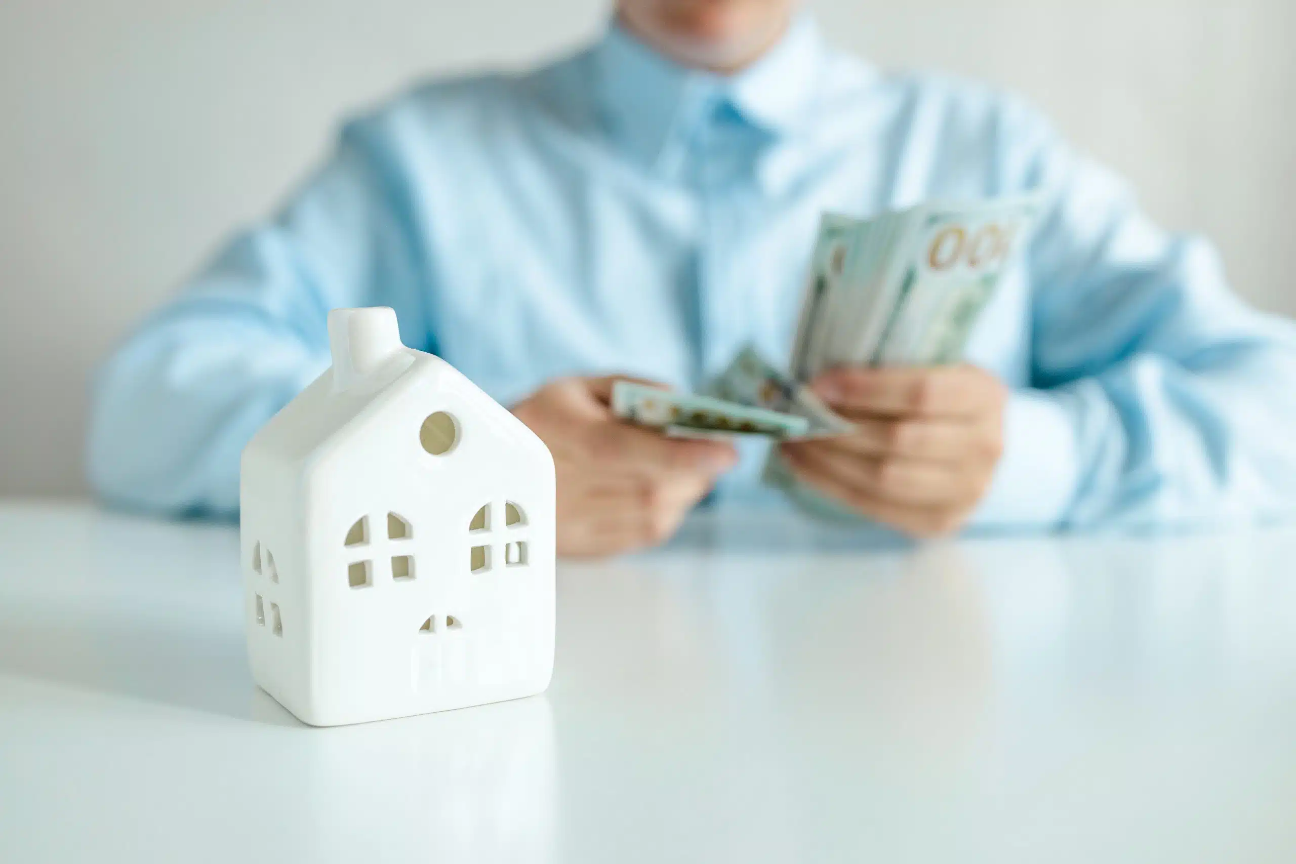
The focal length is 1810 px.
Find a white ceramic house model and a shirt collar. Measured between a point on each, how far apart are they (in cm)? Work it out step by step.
White ceramic house model: pixel (396, 538), depth ≈ 59.8 cm
Shirt collar: pixel (682, 89), depth ≈ 108.3 cm
Difference across the image ≈ 26.1 cm
Depth difference = 108.3 − 59.8 = 48.5 cm
Distance = √(difference across the image² + depth difference²) = √(26.1² + 48.5²) = 55.1 cm
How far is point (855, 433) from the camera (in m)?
0.85
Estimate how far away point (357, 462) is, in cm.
57.9
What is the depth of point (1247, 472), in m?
0.95
